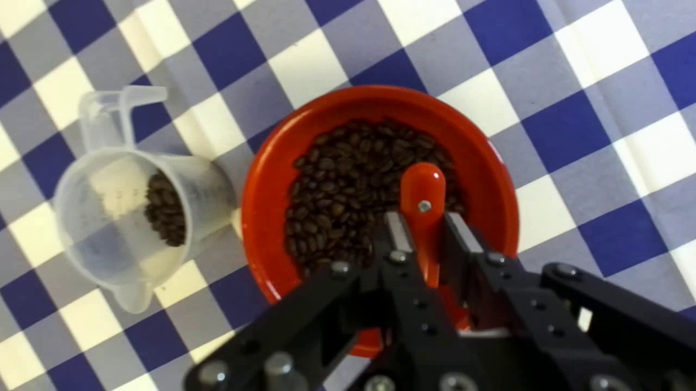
Checking: how far is point <544, 29> from my camera right now? In meters, please. Just the number. -> 0.261
Compute the norm of the vector from point <427, 252> to point <544, 29>. In meters, please. Just the number. -> 0.191
How much greater is the camera distance to point <136, 32> than to point <427, 252>? In meters, please. Just the number. -> 0.135
Please tell me whether point <162, 37> or point <662, 332> is farther from the camera. -> point <162, 37>
Less than 0.16 m from the camera: is that where point <585, 246> is? -> no
What's the range from the camera to point <25, 85>? In meters, please. Just the number. -> 0.312
How far apart, point to point, are point <25, 85> and point <162, 37>? In meters, please. Just the number. -> 0.121
Tell me the distance between point <585, 246> and point <662, 332>. In meters, please. Just the number. -> 0.199
